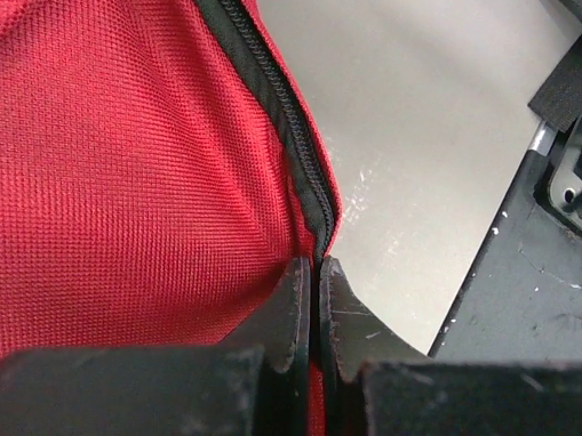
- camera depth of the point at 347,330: 8.6 cm
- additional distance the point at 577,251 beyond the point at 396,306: 3.4 cm
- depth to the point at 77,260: 13.7 cm
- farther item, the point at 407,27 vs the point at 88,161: the point at 407,27
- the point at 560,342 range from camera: 23.1 cm
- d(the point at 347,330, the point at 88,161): 9.7 cm
